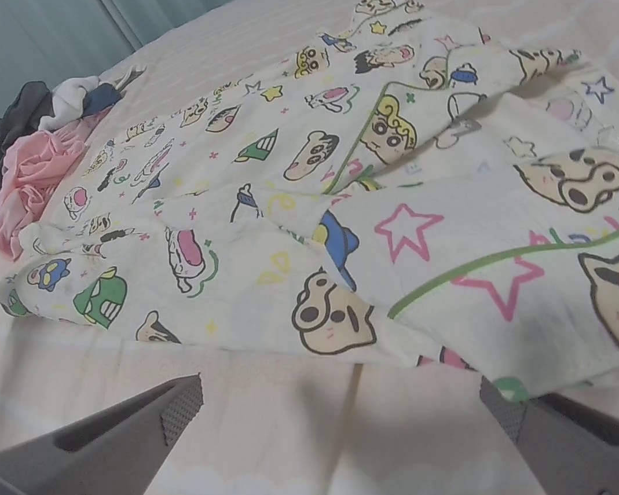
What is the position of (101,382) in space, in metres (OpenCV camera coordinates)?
(-0.146, 0.095, 0.179)

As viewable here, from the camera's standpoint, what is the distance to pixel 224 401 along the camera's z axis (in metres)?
0.144

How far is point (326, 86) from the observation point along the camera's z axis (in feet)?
0.864

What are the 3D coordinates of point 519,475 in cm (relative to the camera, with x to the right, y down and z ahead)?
(8.0, 9.1, 8.5)

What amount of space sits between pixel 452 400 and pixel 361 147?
5.69 inches

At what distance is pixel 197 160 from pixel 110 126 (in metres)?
0.413

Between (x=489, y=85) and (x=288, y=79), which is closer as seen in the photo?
(x=489, y=85)

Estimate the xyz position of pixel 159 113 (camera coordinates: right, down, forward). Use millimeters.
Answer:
(-239, -206, 421)

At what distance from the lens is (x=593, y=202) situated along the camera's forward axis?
0.082 metres

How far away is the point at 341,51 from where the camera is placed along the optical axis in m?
0.286

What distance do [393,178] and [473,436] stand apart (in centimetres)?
14.2

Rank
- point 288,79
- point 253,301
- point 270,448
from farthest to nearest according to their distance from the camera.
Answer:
point 288,79, point 253,301, point 270,448

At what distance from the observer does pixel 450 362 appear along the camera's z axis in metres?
0.111

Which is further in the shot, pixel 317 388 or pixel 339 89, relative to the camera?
pixel 339 89

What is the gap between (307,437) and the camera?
122 millimetres

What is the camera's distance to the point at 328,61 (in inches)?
11.22

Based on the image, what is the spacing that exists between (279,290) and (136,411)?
0.322 ft

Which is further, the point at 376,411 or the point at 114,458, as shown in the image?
the point at 376,411

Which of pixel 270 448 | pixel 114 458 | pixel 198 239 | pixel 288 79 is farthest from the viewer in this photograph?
pixel 288 79

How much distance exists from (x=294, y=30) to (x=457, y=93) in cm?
37.5

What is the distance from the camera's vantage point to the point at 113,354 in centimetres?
18.7

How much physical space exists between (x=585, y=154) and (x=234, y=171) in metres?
0.227

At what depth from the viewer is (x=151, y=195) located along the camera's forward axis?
25.4 cm
